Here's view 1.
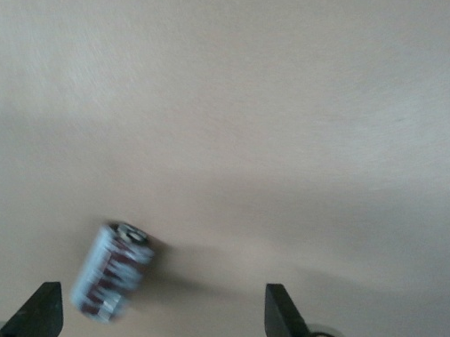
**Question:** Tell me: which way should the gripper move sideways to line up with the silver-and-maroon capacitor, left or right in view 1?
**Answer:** left

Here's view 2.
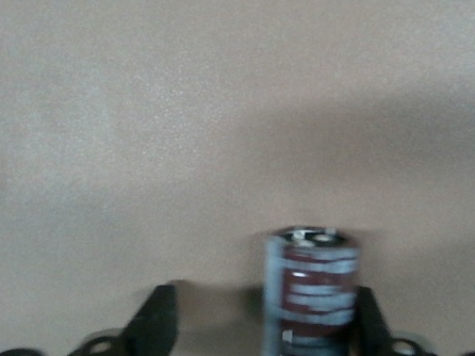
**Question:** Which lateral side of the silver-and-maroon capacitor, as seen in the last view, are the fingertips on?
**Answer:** left

